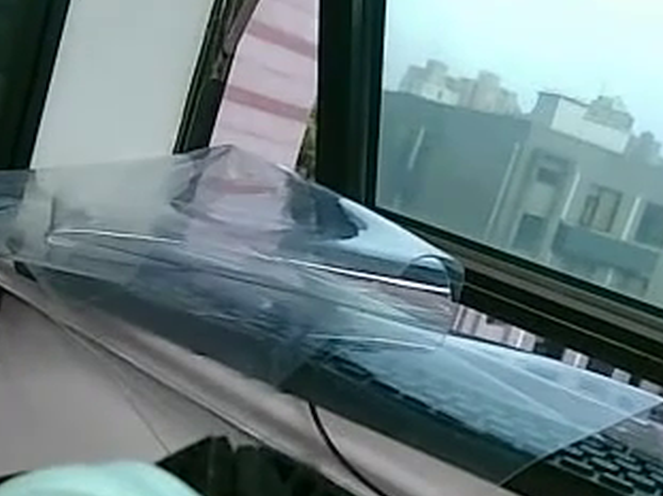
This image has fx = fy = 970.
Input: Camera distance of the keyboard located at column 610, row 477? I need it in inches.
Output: About 20 inches.
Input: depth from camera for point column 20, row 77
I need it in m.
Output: About 0.69 meters.
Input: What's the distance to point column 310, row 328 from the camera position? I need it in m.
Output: About 0.59 meters.
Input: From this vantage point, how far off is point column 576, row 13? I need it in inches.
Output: About 30 inches.
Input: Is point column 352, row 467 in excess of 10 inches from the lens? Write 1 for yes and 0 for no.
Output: 1
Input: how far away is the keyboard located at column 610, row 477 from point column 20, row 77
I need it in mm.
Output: About 478 millimeters.
